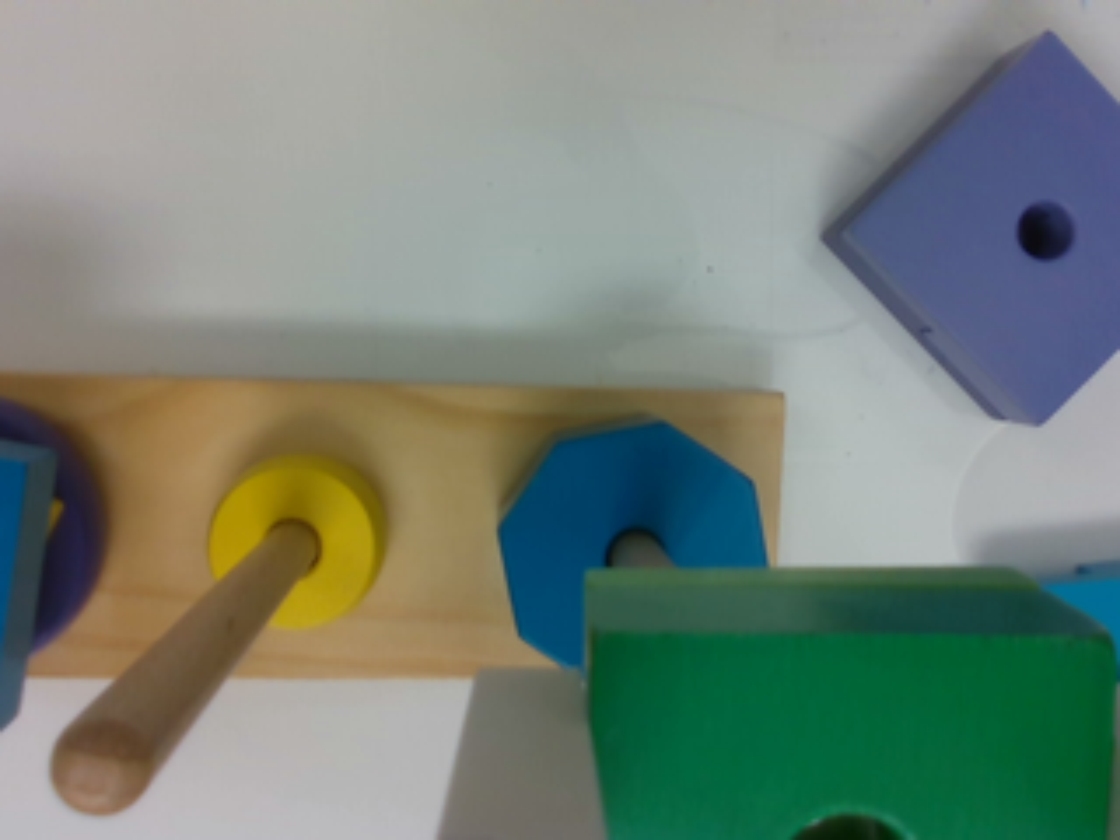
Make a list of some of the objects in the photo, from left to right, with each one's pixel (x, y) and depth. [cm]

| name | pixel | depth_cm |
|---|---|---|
| blue heptagon block | [26, 470] | 24.7 |
| purple round disc | [75, 551] | 29.0 |
| wooden peg board | [162, 453] | 30.3 |
| yellow round ring | [330, 498] | 28.9 |
| blue heptagon block | [589, 488] | 28.2 |
| blue heptagon block | [995, 239] | 30.6 |

